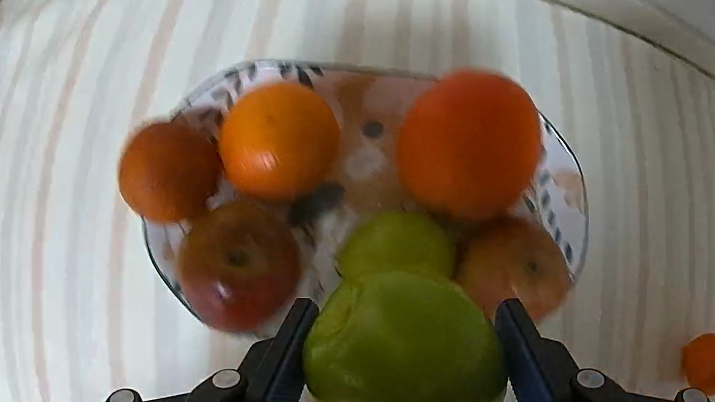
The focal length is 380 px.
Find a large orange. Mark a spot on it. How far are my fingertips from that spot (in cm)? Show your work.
Where the fingertips would meet: pixel (404, 304), depth ≈ 13.1 cm
Large orange: pixel (467, 143), depth ≈ 17.0 cm
Forward = object depth − fingertip depth = 17.0 − 13.1 = 3.9 cm
Right of the fingertips ≈ 2.9 cm
Down from the fingertips ≈ -6.4 cm
Total distance = √(forward² + right² + down²) = √(3.9² + 2.9² + (-6.4)²) = 8.0 cm
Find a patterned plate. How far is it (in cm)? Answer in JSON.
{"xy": [577, 189], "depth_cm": 23.8}
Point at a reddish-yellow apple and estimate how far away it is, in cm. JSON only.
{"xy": [517, 265], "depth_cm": 17.5}
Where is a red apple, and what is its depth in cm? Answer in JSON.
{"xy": [237, 272], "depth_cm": 15.0}
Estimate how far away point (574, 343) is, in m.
0.253
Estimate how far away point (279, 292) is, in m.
0.163
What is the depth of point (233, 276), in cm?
14.9
